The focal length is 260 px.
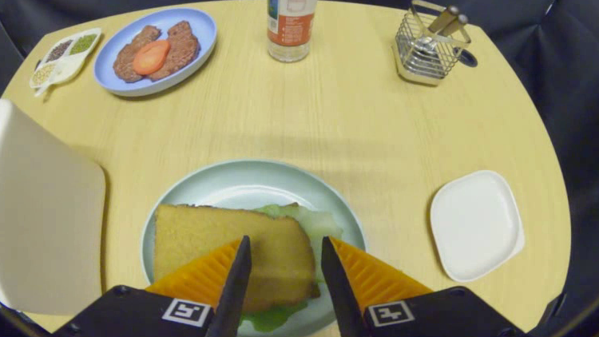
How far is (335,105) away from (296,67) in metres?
0.09

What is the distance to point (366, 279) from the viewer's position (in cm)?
10.5

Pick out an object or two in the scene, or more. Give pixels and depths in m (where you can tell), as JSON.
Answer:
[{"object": "blue plate", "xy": [192, 68], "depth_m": 0.289}, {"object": "pale green plate", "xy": [245, 182], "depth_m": 0.248}, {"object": "wire utensil holder", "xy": [430, 44]}, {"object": "white square tray", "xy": [477, 224], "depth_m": 0.249}, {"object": "white toaster", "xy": [27, 208]}]

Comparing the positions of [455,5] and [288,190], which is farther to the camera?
[455,5]

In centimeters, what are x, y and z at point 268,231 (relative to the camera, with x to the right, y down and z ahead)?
(-2.2, 5.2, 18.0)

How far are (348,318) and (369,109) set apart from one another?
28.6cm

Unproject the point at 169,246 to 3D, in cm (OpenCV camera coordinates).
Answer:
(-9.1, 6.8, 16.0)

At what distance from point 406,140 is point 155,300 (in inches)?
12.17

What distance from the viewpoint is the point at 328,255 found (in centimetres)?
14.3

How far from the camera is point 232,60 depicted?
0.33 metres

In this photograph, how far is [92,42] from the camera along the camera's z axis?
296 millimetres

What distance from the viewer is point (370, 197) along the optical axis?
26.4 centimetres

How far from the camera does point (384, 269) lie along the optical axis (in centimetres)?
11.2

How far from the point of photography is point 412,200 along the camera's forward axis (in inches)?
10.44

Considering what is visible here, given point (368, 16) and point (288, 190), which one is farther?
point (368, 16)

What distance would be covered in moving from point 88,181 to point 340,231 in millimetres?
252

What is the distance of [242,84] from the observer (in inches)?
12.36
